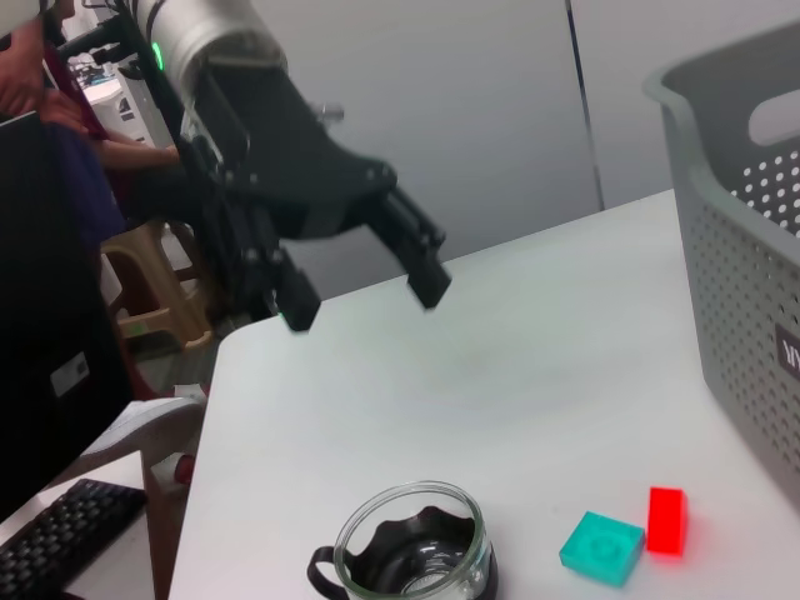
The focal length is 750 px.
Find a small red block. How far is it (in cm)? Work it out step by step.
Position in the image: (668, 521)
Opposite edges: (665, 553), (670, 489)
Size in pixels = √((670 − 665)² + (553 − 489)²) = 64 px
Physical size ≈ 3.0 cm
Distance from the camera = focal length × physical size / size in pixels = 750 × 3.0 / 64 = 35.2 cm
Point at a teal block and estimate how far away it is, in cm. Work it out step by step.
Position in the image: (604, 546)
Opposite edges: (570, 536), (637, 560)
Size in pixels = √((637 − 570)² + (560 − 536)²) = 71 px
Physical size ≈ 3.3 cm
Distance from the camera = focal length × physical size / size in pixels = 750 × 3.3 / 71 = 34.9 cm
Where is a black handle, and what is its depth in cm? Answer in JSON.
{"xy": [320, 581], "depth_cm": 38.8}
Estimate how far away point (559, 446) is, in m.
0.460
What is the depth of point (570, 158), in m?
0.803
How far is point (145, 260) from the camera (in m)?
2.333
